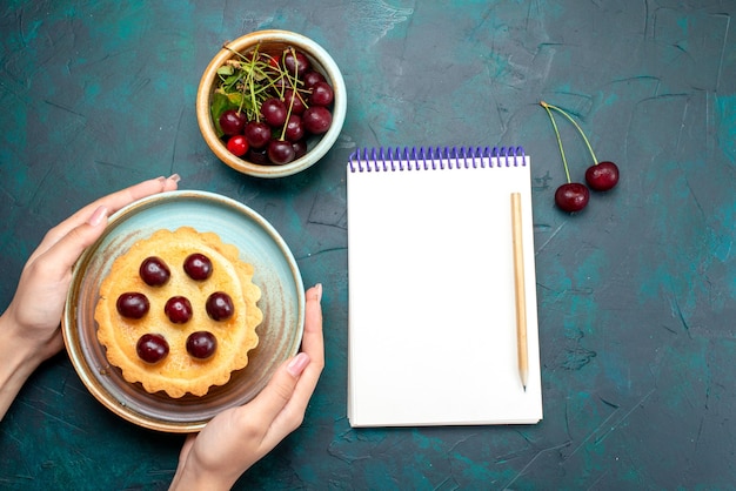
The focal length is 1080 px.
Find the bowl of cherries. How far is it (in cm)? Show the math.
Pixel: (271, 103)
Endpoints: (205, 138), (339, 68)
Span in pixels = √((339 - 205)² + (138 - 68)²) = 151 px
True span ≈ 12.1 cm
Distance = focal length · true span / span in pixels = 1080 · 12.1 / 151 = 86.5 cm
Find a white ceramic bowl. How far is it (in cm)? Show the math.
Pixel: (275, 46)
Endpoints: (211, 148), (330, 56)
Span in pixels = √((330 - 211)² + (148 - 56)²) = 150 px
True span ≈ 12.1 cm
Distance = focal length · true span / span in pixels = 1080 · 12.1 / 150 = 87.1 cm
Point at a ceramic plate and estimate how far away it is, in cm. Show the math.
Pixel: (265, 276)
Endpoints: (93, 394), (272, 227)
Span in pixels = √((272 - 93)² + (394 - 227)²) = 245 px
True span ≈ 19.6 cm
Distance = focal length · true span / span in pixels = 1080 · 19.6 / 245 = 86.4 cm
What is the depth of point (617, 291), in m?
0.91
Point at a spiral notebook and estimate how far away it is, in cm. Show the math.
Pixel: (439, 288)
Endpoints: (434, 149), (443, 424)
Span in pixels = √((443 - 434)² + (424 - 149)²) = 275 px
True span ≈ 22.9 cm
Distance = focal length · true span / span in pixels = 1080 · 22.9 / 275 = 89.9 cm
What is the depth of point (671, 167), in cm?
91.4
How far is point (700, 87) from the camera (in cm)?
91.6
